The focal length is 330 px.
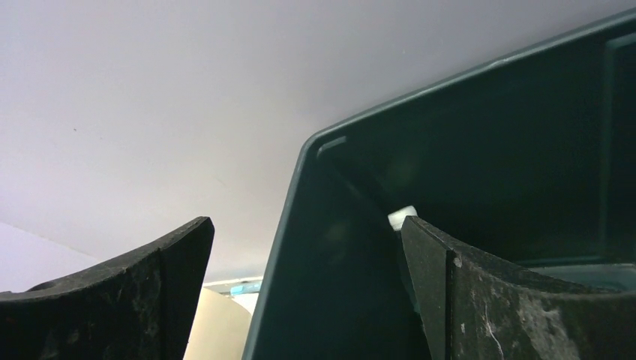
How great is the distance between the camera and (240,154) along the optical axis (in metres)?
0.418

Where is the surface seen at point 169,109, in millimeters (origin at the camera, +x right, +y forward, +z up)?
(-173, 370, 84)

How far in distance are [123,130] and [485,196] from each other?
45.1cm

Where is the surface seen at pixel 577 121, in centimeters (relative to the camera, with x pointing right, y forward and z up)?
(22.1, 27.6, 5.3)

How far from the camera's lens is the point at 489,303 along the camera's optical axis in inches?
2.96

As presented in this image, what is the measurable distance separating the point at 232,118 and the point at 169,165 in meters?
0.155

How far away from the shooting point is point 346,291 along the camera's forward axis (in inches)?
13.12

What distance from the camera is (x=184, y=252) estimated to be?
0.380 feet

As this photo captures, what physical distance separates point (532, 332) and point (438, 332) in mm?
51

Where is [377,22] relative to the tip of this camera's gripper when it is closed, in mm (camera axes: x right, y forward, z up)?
(53, 114, 148)

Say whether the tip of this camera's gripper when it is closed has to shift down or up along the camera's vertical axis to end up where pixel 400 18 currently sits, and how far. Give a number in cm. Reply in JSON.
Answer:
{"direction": "up", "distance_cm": 14.9}

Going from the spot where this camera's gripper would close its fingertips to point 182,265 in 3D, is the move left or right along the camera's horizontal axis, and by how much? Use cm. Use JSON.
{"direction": "left", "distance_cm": 4.2}

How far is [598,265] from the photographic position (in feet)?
1.368

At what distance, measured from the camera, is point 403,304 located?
42.1cm

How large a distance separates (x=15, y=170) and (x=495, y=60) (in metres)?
0.713

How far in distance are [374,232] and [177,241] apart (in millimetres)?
317

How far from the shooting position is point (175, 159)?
1.469 ft

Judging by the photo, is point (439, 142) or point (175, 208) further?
point (175, 208)

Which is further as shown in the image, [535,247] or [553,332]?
[535,247]

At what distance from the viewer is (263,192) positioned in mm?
482

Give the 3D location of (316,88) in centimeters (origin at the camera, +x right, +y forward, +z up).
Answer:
(-0.4, 32.1, 9.2)

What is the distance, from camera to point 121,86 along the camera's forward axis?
13.87 inches

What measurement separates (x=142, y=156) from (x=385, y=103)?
34.5cm

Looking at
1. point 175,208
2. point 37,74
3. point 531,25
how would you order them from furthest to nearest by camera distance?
point 175,208, point 37,74, point 531,25

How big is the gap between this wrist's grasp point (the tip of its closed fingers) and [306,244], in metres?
0.160

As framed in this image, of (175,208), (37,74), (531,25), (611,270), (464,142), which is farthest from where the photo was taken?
(175,208)
